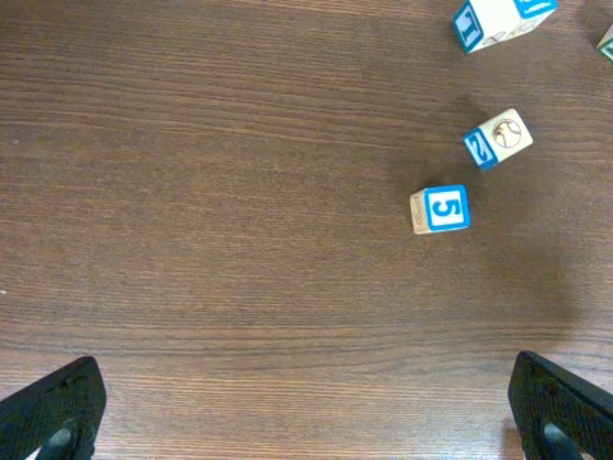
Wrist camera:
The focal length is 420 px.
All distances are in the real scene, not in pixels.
The estimated distance from point x=14, y=270 to point x=124, y=191 is 9 centimetres.
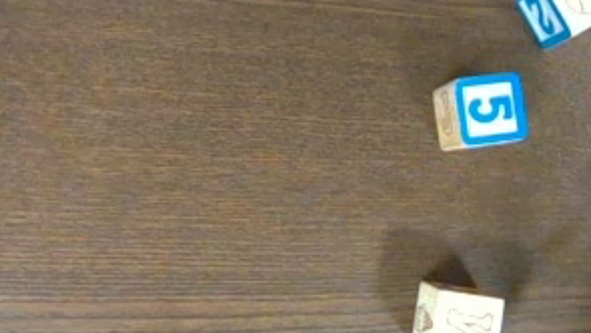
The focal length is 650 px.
The estimated distance from point x=91, y=43 to point x=37, y=315 is 13 centimetres.
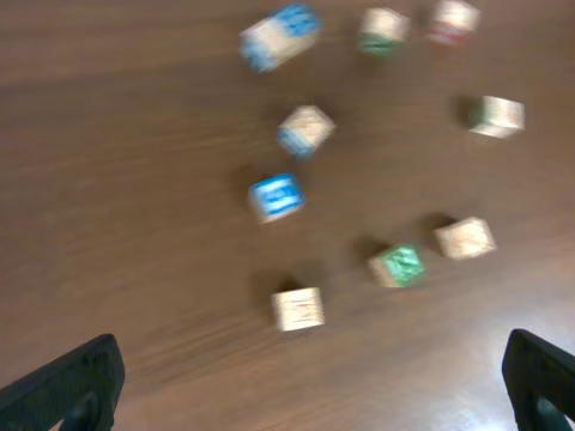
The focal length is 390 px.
The estimated distance from point x=109, y=311 to point x=273, y=40 is 27 centimetres.
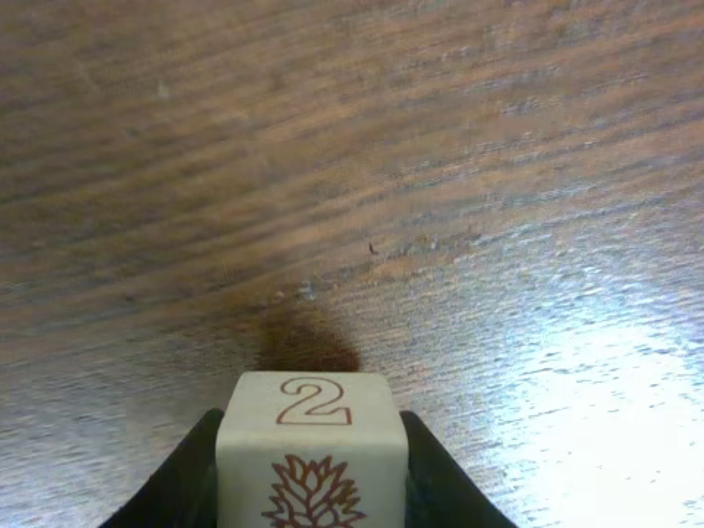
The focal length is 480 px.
The estimated distance from point x=314, y=31 to point x=85, y=452 is 11 centimetres.
